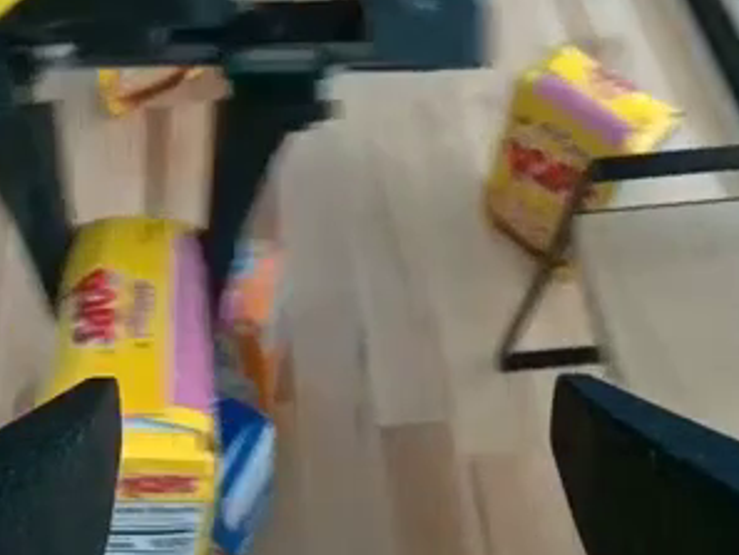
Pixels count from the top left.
From where this photo was taken, how far away is the point at <598, 220>?
35.0 centimeters
The point at <506, 252> is it farther from camera than the point at <655, 26>? (yes/no)
no
Let me know how far beyond the point at <115, 404> the point at <401, 479> sits along the viewing direction.
33.6 centimeters
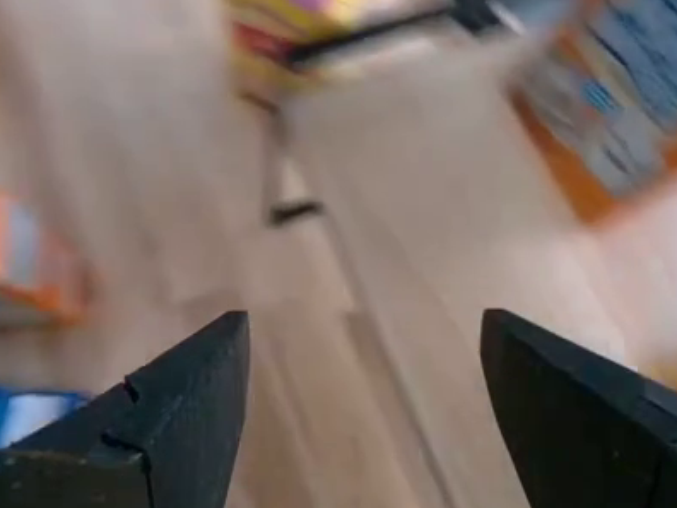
From where this photo was taken, how far away is the point at <74, 192>?
35.8 centimeters
Let me know how far beyond the point at <223, 344> the point at <206, 26> sits along the viewing direction.
31.8 centimeters
